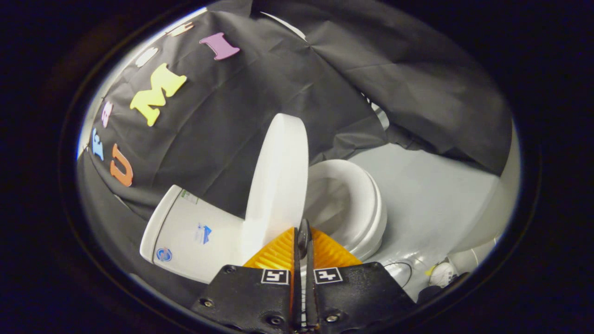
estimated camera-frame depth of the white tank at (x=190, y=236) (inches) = 11.9
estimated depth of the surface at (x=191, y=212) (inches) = 15.0
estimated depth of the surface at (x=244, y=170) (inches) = 39.0
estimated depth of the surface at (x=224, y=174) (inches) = 36.9
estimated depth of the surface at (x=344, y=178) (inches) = 14.9
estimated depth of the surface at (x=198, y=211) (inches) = 16.3
